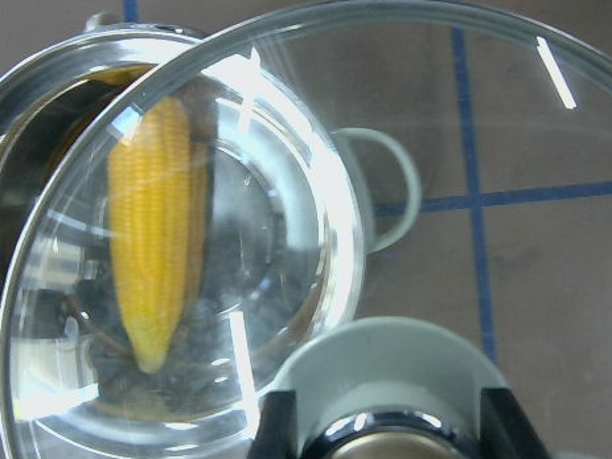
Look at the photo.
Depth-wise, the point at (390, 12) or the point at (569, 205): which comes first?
The point at (390, 12)
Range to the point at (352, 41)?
0.448 m
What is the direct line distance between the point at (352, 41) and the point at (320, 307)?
0.221 m
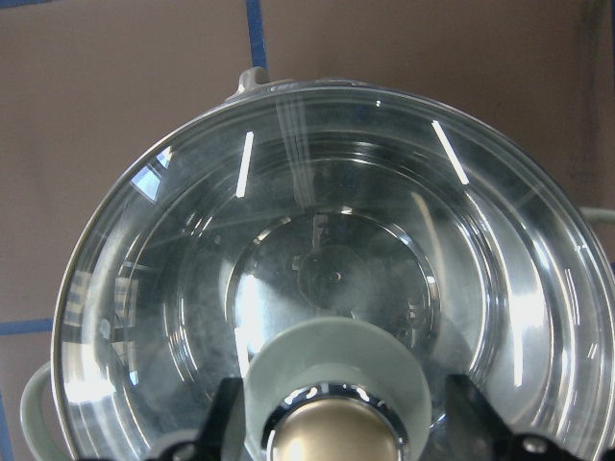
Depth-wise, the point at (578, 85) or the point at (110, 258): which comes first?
The point at (110, 258)
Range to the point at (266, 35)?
0.303 m
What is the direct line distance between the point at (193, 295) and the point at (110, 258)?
0.061 m
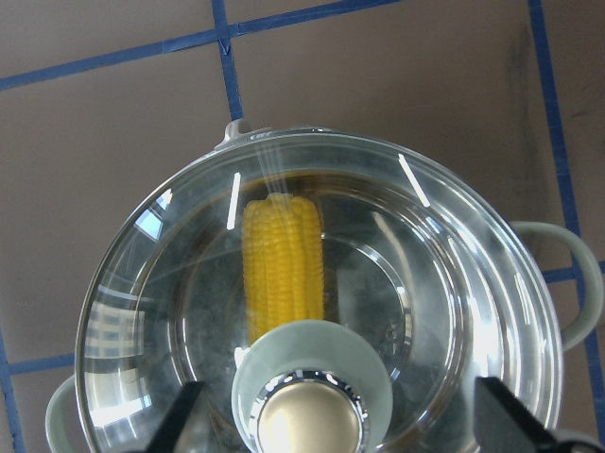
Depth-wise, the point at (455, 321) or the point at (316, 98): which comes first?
The point at (455, 321)
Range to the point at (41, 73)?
0.358 m
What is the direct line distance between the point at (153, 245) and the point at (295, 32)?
0.208 m
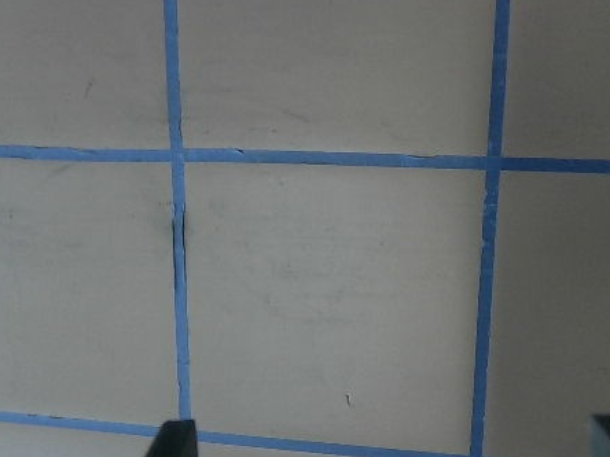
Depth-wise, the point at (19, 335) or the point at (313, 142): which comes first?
The point at (313, 142)
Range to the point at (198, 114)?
0.485 m
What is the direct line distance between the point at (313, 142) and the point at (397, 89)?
0.073 m
